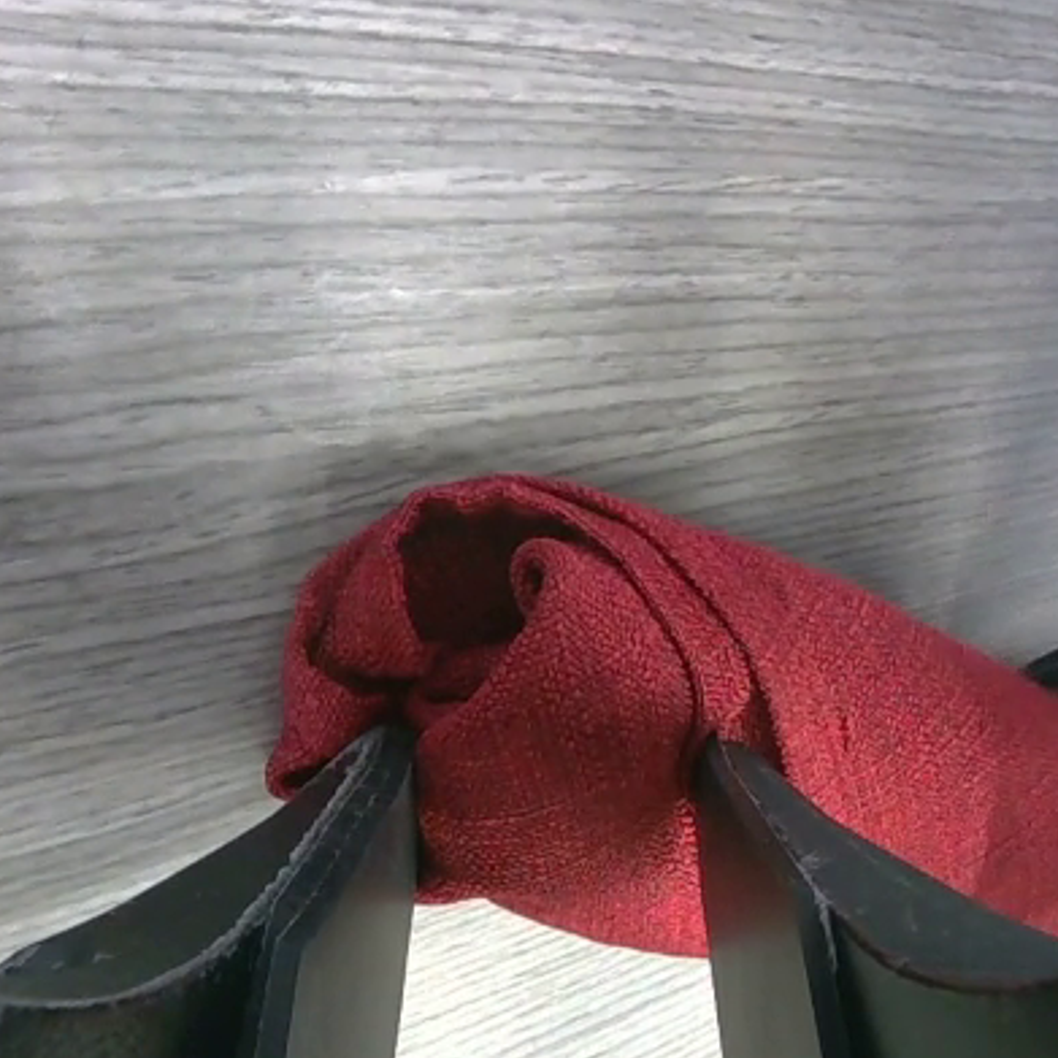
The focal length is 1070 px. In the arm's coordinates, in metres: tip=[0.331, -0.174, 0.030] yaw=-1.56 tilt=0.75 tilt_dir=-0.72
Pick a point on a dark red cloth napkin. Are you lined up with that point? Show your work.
Dark red cloth napkin: at (561, 634)
Spot straight below the gripper: (555, 758)
Error right in the picture ~ -0.005 m
Error up in the picture ~ 0.022 m
Picture right, in the arm's axes = (cos(yaw), sin(yaw)) = (cos(-1.56), sin(-1.56)) = (0.011, -1.000)
Picture up, in the arm's axes = (-sin(yaw), cos(yaw)) = (1.000, 0.011)
Move = error right * picture right + error up * picture up = -0.005 * (0.011, -1.000) + 0.022 * (1.000, 0.011) = (0.022, 0.005) m
Target = tip + move = (0.331, -0.174) + (0.022, 0.005) = (0.353, -0.169) m
Length of the move = sqrt(0.022**2 + 0.005**2) = 0.023 m
Lined up (within 0.02 m)? 0.023 >= 0.02, so no
